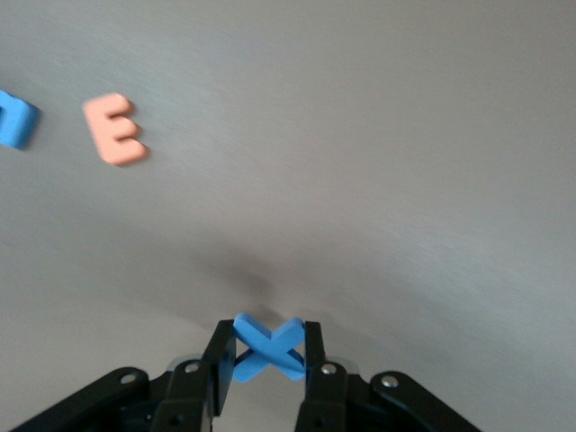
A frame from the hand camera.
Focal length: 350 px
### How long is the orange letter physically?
Judging from the image, the orange letter is about 34 mm long.

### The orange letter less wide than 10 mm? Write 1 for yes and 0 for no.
0

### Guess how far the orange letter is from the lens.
Measured from the camera, the orange letter is 170 mm away.

